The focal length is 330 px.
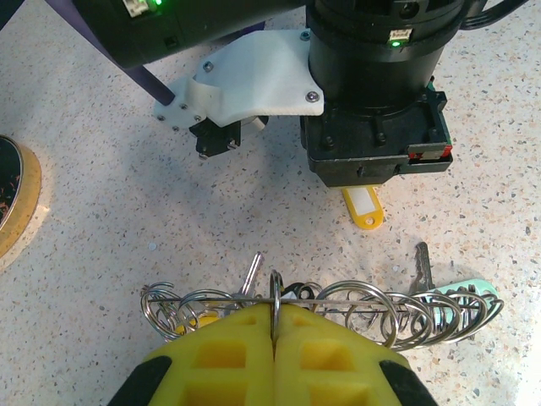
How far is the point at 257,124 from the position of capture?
0.171m

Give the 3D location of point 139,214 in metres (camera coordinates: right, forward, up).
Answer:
(-0.117, 0.293, -0.011)

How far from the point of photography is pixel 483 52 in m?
0.260

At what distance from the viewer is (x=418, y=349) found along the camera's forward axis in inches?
7.87

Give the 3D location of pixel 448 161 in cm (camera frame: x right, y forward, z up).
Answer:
(8.2, 15.0, 1.9)

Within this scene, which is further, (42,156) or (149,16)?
(42,156)

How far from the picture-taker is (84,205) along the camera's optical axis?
31.4cm

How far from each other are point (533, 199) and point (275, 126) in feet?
0.640

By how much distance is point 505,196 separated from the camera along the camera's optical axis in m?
0.218

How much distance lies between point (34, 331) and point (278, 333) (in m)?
0.300

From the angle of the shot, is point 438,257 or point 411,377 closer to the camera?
point 411,377

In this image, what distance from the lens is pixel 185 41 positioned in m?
0.085

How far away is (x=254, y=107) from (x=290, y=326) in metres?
0.102

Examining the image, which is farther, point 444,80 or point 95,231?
point 95,231

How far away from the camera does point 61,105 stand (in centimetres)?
37.7

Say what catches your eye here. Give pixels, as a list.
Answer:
- keyring (338, 298)

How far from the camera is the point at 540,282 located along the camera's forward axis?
0.196m

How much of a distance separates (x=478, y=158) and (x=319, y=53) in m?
0.165
